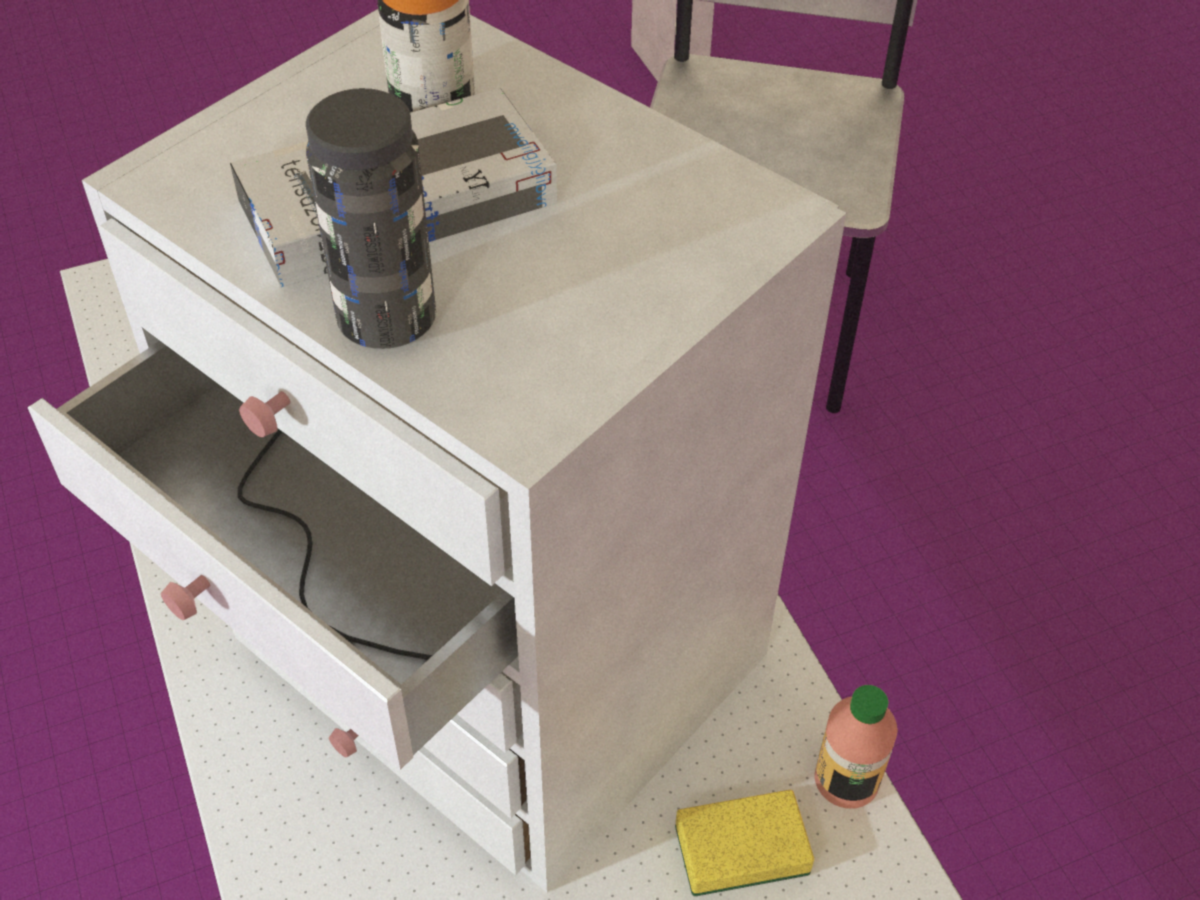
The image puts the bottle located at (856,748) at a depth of 1.20 m.
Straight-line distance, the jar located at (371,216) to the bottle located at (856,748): 0.66 m.
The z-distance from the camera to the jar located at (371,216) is 0.79 m.
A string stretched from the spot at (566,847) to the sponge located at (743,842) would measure 0.15 m.
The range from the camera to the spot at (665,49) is 3.26 m.
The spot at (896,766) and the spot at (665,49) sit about 1.77 m from each other.
